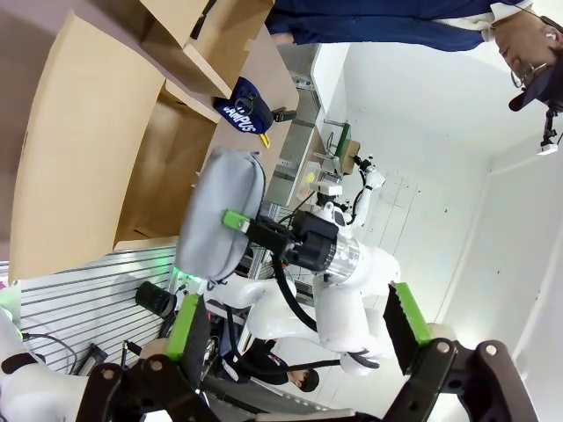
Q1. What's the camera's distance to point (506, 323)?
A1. ~2023 mm

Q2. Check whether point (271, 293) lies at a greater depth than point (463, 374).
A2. yes

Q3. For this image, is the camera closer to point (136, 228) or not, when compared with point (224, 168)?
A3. no

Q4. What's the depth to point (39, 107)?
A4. ~194 mm

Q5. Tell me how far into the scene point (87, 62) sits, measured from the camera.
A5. ~228 mm

